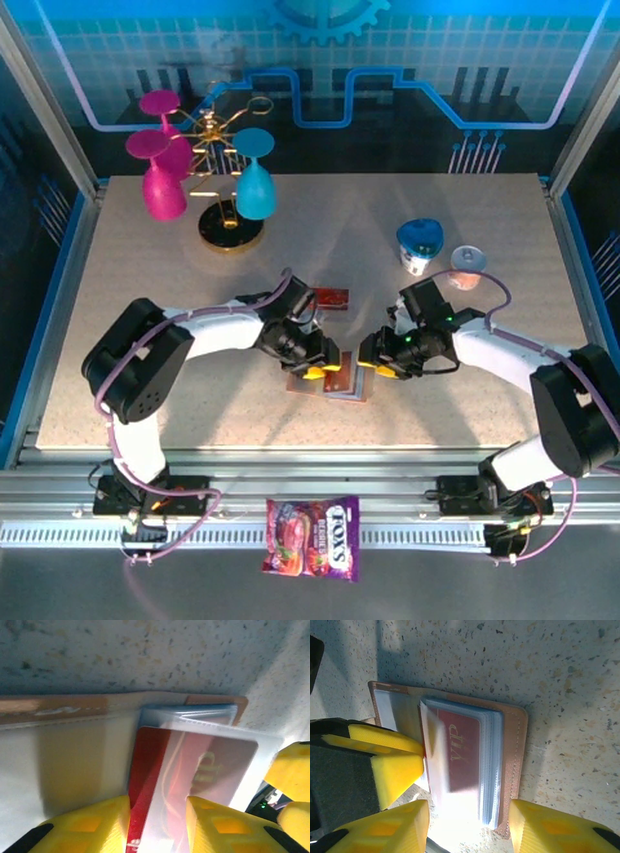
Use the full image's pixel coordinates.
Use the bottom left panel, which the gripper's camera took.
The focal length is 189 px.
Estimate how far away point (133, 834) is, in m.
0.105
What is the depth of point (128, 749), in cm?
8.0
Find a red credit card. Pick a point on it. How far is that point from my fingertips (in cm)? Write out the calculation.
Where the fingertips would meet: at (157, 805), depth ~ 9.3 cm
Red credit card: at (145, 766), depth ~ 8.6 cm
Forward = object depth - fingertip depth = 8.6 - 9.3 = -0.7 cm
Right of the fingertips ~ -0.5 cm
Down from the fingertips ~ -2.1 cm
Total distance = sqrt(forward**2 + right**2 + down**2) = sqrt((-0.7)**2 + (-0.5)**2 + (-2.1)**2) = 2.3 cm
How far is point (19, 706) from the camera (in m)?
0.049
